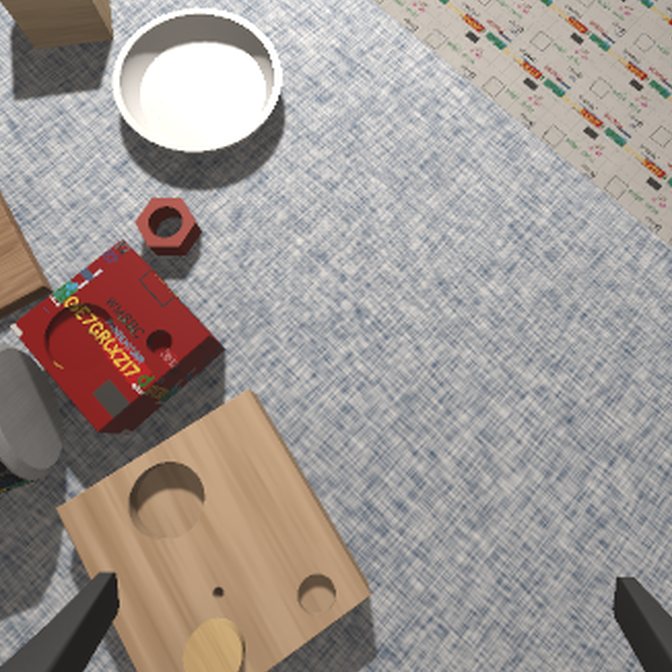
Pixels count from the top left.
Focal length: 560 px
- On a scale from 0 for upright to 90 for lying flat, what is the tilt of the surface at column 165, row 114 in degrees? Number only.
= 90
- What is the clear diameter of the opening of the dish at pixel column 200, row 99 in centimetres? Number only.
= 10
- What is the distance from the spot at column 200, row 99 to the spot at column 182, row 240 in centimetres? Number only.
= 11
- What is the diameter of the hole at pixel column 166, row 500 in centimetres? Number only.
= 4
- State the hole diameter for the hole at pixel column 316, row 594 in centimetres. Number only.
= 2
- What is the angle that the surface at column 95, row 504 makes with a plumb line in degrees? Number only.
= 90
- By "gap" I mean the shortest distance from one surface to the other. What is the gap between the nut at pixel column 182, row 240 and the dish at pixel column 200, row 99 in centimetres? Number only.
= 3
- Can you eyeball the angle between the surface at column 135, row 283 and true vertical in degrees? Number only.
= 90
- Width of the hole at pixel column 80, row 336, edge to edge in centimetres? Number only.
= 4
